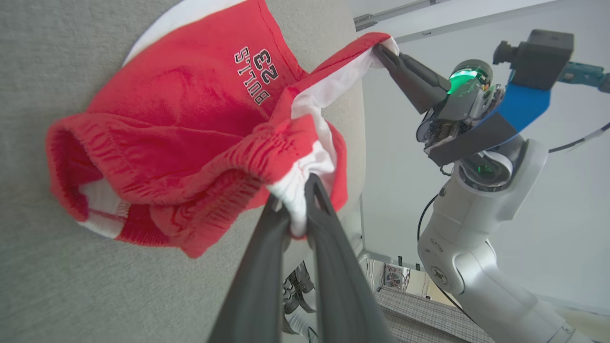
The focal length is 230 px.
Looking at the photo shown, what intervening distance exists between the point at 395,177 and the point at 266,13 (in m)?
1.058

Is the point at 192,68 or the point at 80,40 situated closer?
the point at 80,40

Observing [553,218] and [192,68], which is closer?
[192,68]

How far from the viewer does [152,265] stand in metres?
0.177

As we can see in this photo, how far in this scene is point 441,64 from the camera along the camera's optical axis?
1.041 meters

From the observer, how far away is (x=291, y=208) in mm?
80

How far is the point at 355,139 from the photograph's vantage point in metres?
0.485

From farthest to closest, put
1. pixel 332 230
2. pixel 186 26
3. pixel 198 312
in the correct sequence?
pixel 198 312, pixel 186 26, pixel 332 230

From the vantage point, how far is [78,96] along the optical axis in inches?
5.36

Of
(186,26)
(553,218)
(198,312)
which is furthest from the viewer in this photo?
(553,218)

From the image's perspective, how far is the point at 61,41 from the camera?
0.129m

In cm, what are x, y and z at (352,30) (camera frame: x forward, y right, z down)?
(47.6, 10.1, -28.0)

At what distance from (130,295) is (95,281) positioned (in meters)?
0.028

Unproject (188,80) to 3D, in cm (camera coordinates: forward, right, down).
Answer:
(19.2, -9.6, -7.1)

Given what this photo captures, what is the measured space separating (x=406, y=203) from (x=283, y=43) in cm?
108.6

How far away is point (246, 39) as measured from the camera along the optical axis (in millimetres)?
238

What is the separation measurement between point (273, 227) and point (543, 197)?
1.207 metres

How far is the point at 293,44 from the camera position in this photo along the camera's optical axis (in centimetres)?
30.7

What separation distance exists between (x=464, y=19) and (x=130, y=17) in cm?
120.8

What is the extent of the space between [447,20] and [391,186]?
784 mm

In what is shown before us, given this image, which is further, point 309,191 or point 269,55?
point 269,55

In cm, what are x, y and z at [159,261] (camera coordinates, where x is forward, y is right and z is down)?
(18.1, -11.4, 7.6)

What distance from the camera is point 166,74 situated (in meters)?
0.176
